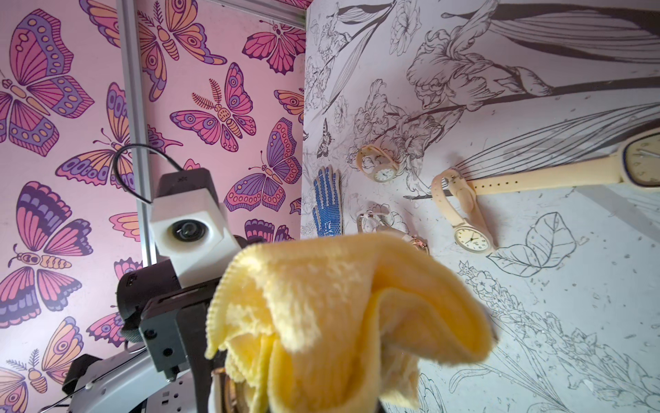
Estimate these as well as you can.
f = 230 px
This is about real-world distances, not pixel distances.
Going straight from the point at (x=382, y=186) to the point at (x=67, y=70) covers 68 cm.
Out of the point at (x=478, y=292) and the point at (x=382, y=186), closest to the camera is the point at (x=478, y=292).
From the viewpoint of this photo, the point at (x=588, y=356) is 16 cm away.
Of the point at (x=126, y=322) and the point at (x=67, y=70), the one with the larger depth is the point at (x=67, y=70).
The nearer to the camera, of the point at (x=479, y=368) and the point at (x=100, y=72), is the point at (x=479, y=368).
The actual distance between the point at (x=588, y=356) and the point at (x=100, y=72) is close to 84 cm.
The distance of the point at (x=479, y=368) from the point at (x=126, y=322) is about 35 cm.
